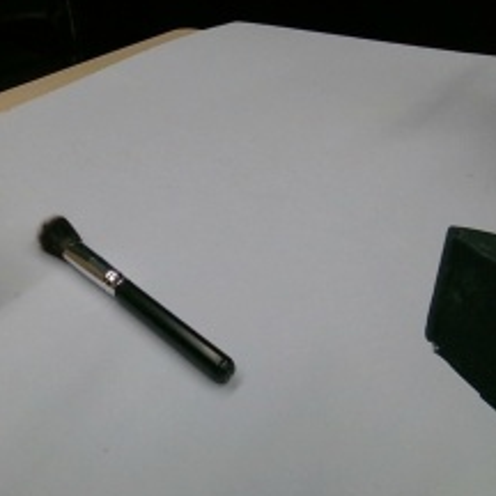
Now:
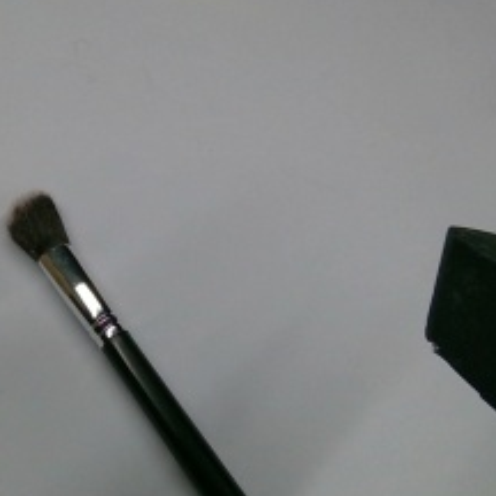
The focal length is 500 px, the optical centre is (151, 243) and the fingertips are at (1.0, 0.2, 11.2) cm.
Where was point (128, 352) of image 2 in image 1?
[134, 291]
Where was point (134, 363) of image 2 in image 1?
[139, 297]
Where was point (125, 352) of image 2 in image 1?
[133, 293]
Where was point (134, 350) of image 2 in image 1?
[138, 290]
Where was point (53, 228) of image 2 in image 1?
[71, 233]
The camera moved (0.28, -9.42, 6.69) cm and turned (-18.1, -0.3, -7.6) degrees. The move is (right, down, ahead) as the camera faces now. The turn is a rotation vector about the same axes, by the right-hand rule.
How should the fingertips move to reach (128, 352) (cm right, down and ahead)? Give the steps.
In image 1: (134, 291)
Lens distortion: small
Corrected for the turn = (134, 291) rotated by (18.1, 0.3, 7.6) degrees = (141, 129)
Shift in y = 129 - 352 = -223 px
Pixels from centre = 129 - 243 = -114 px
Depth = (focal length · move down - pixels from centre · move ahead) / shift = (500 · (-9.42) - (-114) · 6.69) / (-223) = (-4710 - (-762.66)) / (-223) = -3947.34 / (-223) = 17.7 cm
Right of the camera = (x - centre x) · depth / focal length = (128 - 151) · 17.7 / 500 = -0.8 cm
Down from the camera = (y - centre y) · depth / focal length = (352 - 243) · 17.7 / 500 = 3.9 cm
From the fingertips = (right, down, depth) - fingertips = (-0.8, 3.9, 17.7) - (1.0, 0.2, 11.2) = (-1.8, 3.7, 6.5) cm
Between the fingers? no
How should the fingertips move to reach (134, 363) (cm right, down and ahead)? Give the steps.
In image 1: (139, 297)
Lens distortion: small
Corrected for the turn = (139, 297) rotated by (18.1, 0.3, 7.6) degrees = (145, 136)
Shift in y = 136 - 363 = -227 px
Pixels from centre = 136 - 243 = -107 px
Depth = (focal length · move down - pixels from centre · move ahead) / shift = (500 · (-9.42) - (-107) · 6.69) / (-227) = (-4710 - (-715.83)) / (-227) = -3994.17 / (-227) = 17.6 cm
Right of the camera = (x - centre x) · depth / focal length = (134 - 151) · 17.6 / 500 = -0.6 cm
Down from the camera = (y - centre y) · depth / focal length = (363 - 243) · 17.6 / 500 = 4.2 cm
From the fingertips = (right, down, depth) - fingertips = (-0.6, 4.2, 17.6) - (1.0, 0.2, 11.2) = (-1.6, 4.0, 6.4) cm
Between the fingers? no
